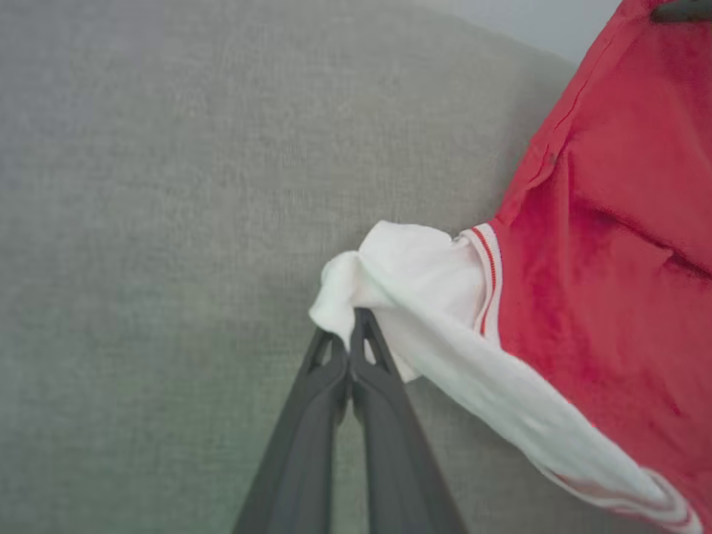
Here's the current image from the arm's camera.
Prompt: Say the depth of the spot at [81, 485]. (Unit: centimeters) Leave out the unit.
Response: 12.5

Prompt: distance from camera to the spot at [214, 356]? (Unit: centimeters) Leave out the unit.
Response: 14.9

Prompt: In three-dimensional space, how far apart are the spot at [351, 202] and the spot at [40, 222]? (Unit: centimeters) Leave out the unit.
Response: 14.3

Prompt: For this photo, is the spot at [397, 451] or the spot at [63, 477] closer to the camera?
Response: spot at [397, 451]

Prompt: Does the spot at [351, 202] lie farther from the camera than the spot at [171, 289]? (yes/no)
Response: Yes

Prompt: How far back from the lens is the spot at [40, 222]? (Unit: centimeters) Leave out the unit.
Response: 15.4

